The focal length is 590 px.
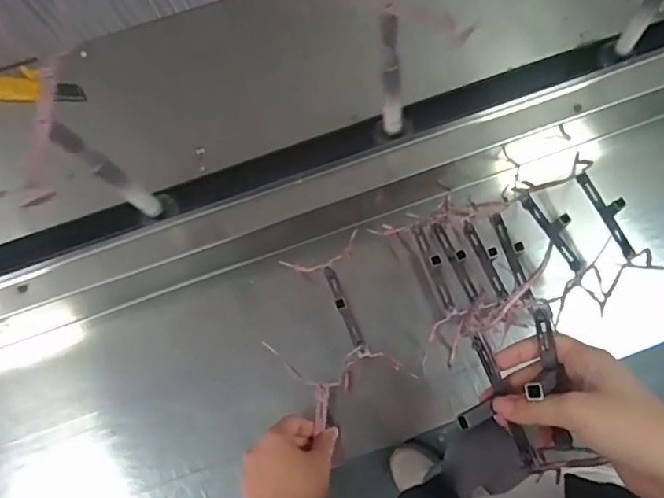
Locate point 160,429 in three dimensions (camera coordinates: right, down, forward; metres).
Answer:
(-0.187, 0.200, 0.664)

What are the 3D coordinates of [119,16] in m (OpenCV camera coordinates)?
(-0.219, -0.243, 0.645)

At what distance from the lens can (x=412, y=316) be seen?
2.120ft

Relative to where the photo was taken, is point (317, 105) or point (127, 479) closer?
point (127, 479)

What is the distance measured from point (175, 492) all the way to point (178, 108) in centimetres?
47.7

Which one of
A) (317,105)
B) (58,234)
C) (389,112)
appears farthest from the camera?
(317,105)

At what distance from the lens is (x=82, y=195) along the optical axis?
28.30 inches

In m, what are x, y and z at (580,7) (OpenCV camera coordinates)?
(0.287, -0.278, 0.656)

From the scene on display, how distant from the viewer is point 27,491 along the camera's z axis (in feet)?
2.120

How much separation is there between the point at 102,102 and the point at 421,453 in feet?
3.186

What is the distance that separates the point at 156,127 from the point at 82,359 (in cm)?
30.9

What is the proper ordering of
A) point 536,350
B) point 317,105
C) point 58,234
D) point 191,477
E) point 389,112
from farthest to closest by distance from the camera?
point 317,105 → point 58,234 → point 191,477 → point 389,112 → point 536,350

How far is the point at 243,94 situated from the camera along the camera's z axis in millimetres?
825

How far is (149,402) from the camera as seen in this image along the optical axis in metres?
0.674

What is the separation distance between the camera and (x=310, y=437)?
0.575 m

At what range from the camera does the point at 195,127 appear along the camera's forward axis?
32.31 inches

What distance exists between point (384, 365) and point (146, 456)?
27.6 cm

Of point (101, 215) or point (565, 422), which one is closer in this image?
point (565, 422)

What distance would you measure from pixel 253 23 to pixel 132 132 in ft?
0.687

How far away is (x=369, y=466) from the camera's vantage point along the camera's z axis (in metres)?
1.315

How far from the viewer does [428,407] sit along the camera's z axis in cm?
60.7

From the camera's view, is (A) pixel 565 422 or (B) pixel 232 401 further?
(B) pixel 232 401

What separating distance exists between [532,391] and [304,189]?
0.398 metres
